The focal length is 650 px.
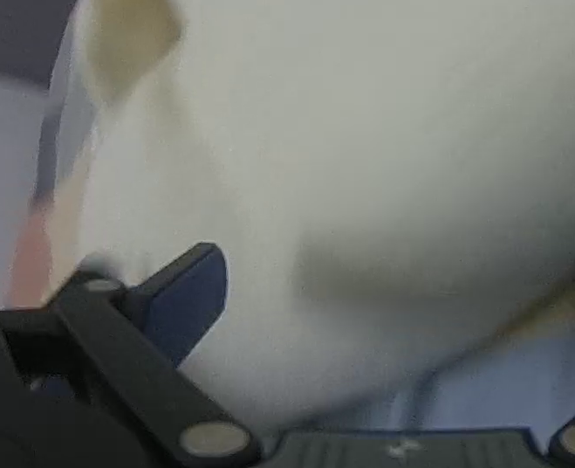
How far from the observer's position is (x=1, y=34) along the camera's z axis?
6.139 feet

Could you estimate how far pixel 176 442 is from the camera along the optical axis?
65mm

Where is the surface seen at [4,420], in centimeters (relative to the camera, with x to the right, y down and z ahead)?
(-3.1, 2.1, 6.4)

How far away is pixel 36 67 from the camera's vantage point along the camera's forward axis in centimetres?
206.2

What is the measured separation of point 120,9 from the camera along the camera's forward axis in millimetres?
399

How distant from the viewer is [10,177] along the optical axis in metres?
2.117

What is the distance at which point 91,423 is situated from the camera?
65 mm

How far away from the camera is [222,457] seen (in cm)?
6.3

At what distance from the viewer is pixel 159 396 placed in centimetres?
7.3

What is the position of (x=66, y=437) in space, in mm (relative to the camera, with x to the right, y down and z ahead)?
(-23, 21, 63)

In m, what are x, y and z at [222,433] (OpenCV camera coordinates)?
(-0.007, 0.021, 0.066)

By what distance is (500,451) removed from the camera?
0.195 ft
